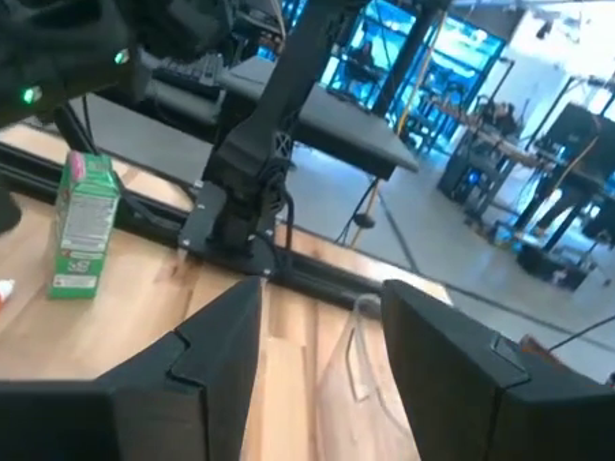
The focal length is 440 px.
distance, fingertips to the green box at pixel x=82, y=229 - 13.2 in.
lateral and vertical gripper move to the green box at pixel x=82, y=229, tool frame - Left 7.6 in, down 3.5 in.
